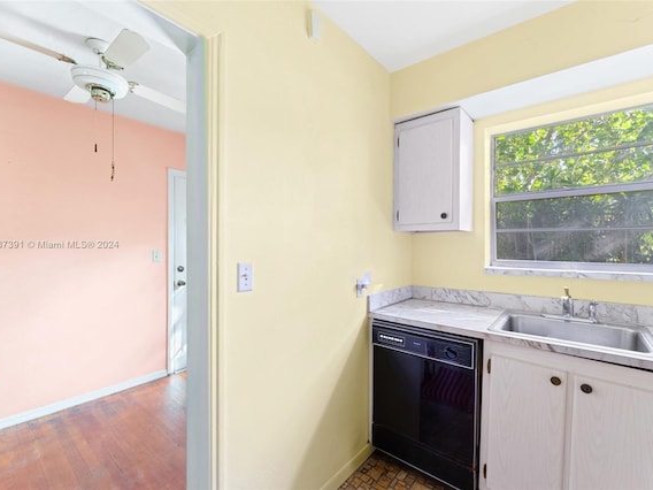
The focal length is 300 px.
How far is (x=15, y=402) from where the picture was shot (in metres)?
2.43

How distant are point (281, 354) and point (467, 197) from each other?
5.18 ft

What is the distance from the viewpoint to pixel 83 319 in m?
2.73

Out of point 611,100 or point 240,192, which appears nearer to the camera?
point 240,192

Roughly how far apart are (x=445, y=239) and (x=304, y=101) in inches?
57.3

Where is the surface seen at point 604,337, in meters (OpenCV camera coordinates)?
(1.55, 0.51, 1.62)

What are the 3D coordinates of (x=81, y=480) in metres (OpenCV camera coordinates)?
(-1.44, 1.38, 1.85)

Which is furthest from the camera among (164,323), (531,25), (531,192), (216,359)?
(164,323)

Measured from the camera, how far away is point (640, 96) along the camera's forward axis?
1.64 meters

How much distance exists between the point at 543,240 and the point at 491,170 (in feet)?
1.99

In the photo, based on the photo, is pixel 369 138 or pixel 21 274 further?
pixel 21 274

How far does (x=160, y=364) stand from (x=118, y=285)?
0.93 meters

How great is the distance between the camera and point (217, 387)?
117 cm

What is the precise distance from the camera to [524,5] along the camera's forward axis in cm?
154

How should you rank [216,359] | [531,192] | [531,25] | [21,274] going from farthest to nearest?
[21,274] → [531,192] → [531,25] → [216,359]

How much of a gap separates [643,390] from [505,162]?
1.54m

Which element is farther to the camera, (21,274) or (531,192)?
(21,274)

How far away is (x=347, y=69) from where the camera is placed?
183 cm

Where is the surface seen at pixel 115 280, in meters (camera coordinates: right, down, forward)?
(-1.95, 0.33, 2.90)

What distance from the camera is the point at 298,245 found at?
1.52m

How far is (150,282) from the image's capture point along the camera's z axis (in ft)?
10.3

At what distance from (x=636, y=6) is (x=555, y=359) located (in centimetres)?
170

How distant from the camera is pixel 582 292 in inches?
70.1
